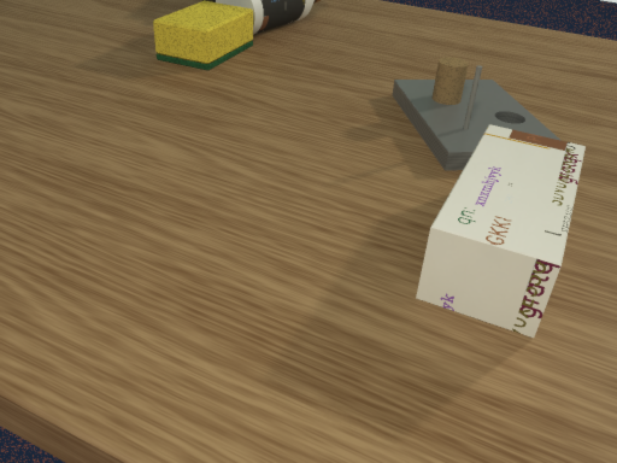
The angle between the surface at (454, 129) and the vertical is 90°.
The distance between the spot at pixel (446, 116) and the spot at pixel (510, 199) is 18.4 cm.
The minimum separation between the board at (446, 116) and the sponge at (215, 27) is 17.7 cm.
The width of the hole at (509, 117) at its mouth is 2.5 cm.
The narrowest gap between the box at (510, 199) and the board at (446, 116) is 2.2 cm.
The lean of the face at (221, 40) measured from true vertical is 0°.
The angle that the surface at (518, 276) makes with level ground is 90°.
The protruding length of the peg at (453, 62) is 3.3 cm.
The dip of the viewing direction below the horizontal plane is 35°.
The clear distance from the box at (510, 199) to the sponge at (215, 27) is 29.6 cm.
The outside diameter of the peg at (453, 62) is 2.5 cm.
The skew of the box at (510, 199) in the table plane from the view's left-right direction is 64°.
